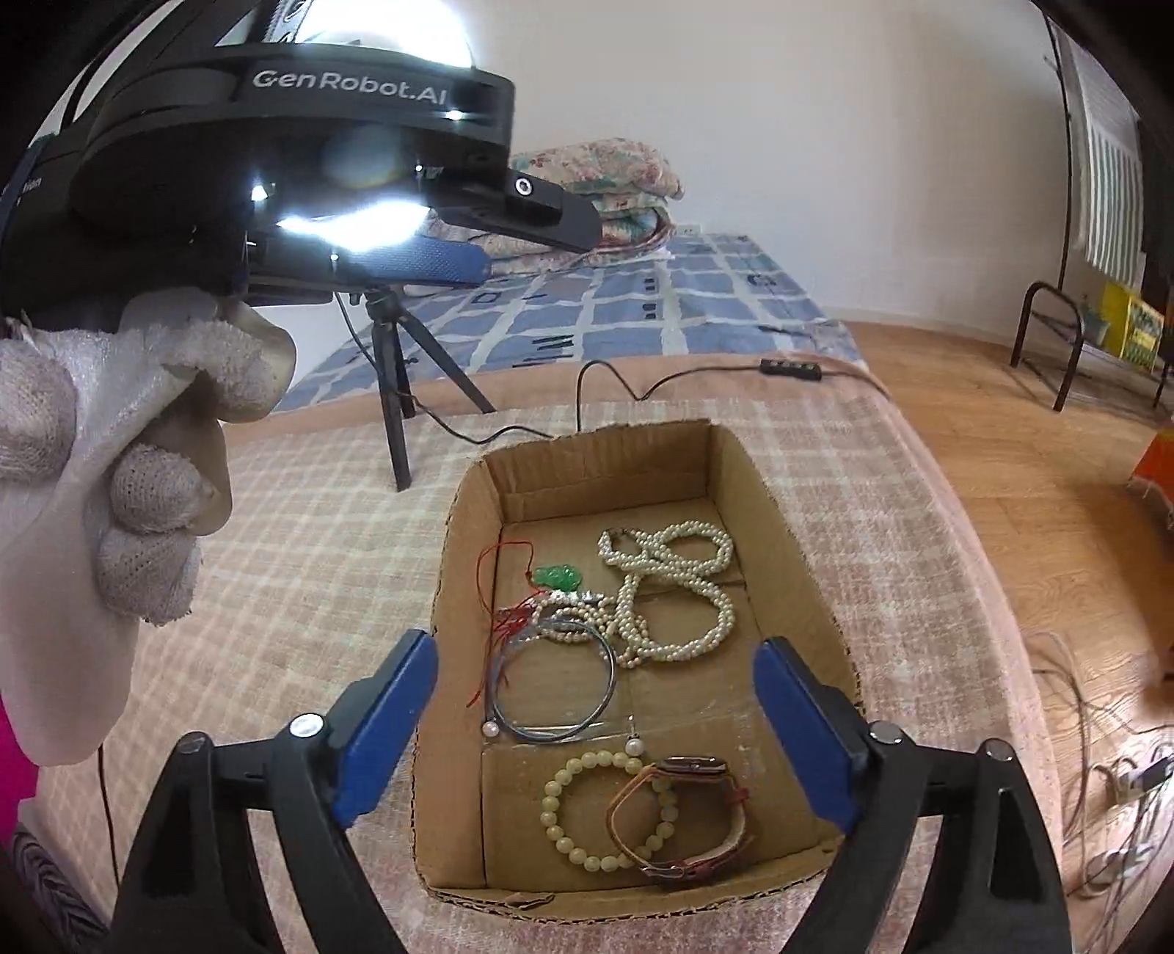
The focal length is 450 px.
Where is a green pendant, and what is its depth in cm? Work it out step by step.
Position in the image: (564, 577)
Edge pixels: (531, 578), (581, 578)
Apparent size = 581 - 531 = 50 px
True size ~ 3.1 cm
Distance = focal length * true size / apparent size = 450 * 3.1 / 50 = 27.9 cm
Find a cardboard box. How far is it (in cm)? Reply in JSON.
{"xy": [483, 846], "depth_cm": 16.5}
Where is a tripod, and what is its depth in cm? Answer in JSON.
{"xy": [389, 316], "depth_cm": 35.2}
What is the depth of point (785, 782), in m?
0.166
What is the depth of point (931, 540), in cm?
24.6
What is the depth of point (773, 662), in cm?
10.0
